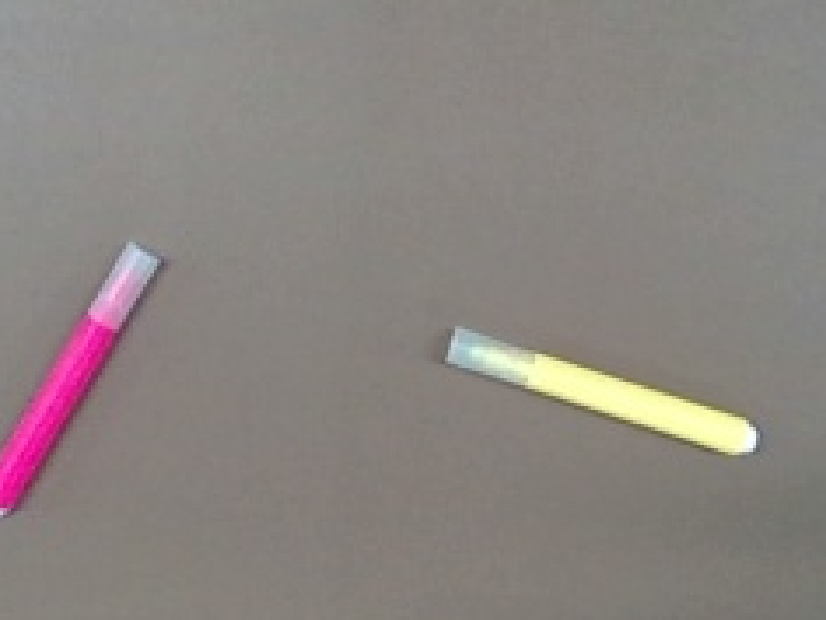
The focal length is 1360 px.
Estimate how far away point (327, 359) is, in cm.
57.8
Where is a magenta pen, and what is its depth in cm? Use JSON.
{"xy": [92, 341], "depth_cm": 57.4}
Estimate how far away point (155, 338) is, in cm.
58.2
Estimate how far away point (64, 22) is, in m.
0.58
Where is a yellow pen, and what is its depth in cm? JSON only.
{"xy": [481, 355], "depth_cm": 57.1}
